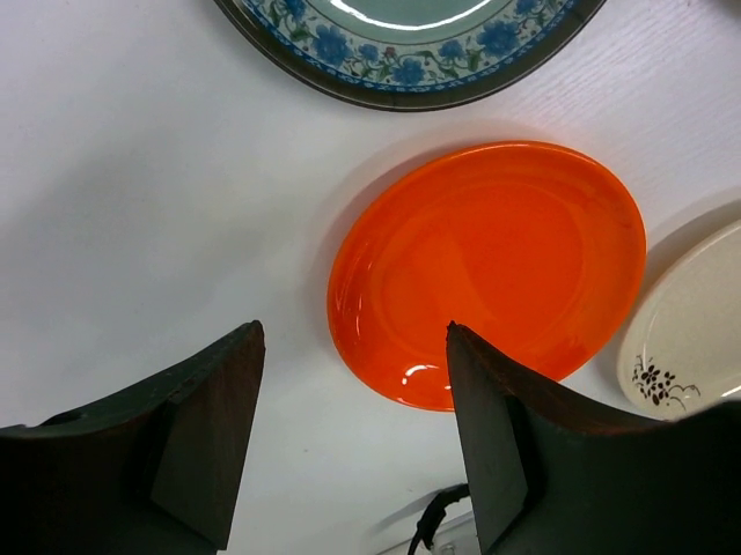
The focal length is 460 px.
claw tip to the orange-red plate at (507, 239) distance (centimeters): 9.9
lateral move to align with the blue-grey patterned plate at (391, 54) (centimeters; positive means right): 1.3
axial distance tip to the blue-grey patterned plate at (391, 54) (centimeters): 8.2
